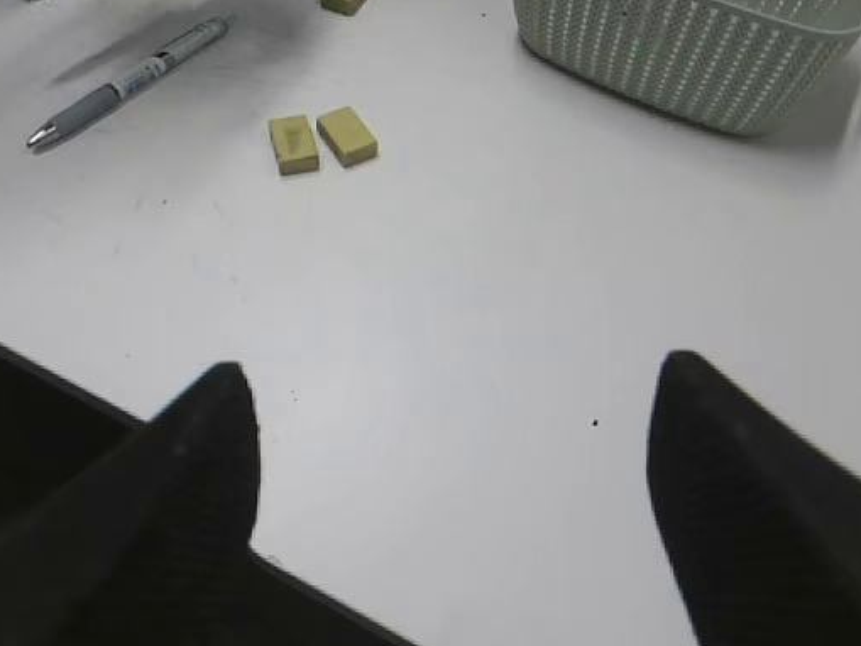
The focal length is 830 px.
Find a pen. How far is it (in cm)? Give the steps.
Location: (93, 107)
Edge pixels: (29, 148), (229, 20)
Size in pixels = √((229 − 29)² + (148 − 20)²) = 237 px
Physical size ≈ 14.0 cm
Distance = focal length × physical size / size in pixels = 830 × 14.0 / 237 = 49.0 cm
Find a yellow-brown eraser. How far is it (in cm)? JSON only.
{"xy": [340, 127], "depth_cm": 45.9}
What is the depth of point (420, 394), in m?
0.38
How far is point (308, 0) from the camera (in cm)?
54.0
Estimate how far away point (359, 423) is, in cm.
36.4
